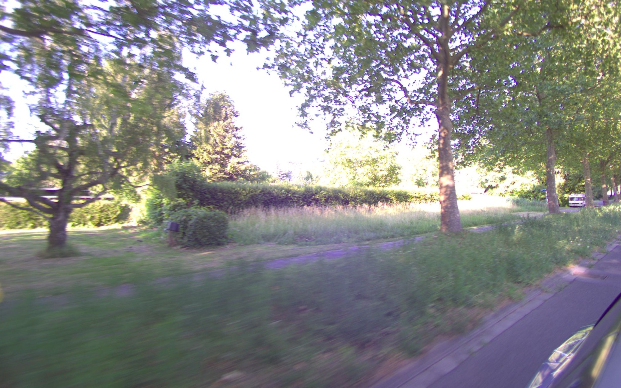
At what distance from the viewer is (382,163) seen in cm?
3344

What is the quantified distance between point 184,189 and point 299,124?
843 centimetres

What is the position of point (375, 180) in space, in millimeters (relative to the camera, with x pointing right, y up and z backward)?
(7578, 1030, -34991)

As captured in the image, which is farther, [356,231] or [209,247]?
[356,231]

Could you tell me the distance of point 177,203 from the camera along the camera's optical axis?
19966mm

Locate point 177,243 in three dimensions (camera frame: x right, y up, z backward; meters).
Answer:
(-5.94, -2.35, -14.77)

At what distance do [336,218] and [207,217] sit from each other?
7.99 m

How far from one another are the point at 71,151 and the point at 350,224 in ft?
44.0

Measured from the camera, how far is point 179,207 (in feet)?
64.1

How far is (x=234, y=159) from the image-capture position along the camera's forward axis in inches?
1448

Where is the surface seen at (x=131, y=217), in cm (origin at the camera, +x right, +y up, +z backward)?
(-1228, -183, -2249)

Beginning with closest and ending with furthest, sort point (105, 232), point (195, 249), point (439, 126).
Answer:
1. point (439, 126)
2. point (195, 249)
3. point (105, 232)

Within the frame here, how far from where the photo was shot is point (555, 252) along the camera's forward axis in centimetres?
625

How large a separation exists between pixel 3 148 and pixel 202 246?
913 cm

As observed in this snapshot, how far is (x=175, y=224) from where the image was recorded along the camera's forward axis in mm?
14819

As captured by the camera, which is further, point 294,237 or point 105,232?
point 105,232

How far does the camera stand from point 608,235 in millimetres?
9251

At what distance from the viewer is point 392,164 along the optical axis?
34.4 metres

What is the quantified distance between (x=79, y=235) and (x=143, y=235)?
2954 mm

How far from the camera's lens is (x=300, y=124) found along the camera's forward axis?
53.1 feet

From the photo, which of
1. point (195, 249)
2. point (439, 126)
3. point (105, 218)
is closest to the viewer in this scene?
point (439, 126)

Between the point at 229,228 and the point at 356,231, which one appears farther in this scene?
the point at 356,231

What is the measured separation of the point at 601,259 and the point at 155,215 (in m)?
21.2
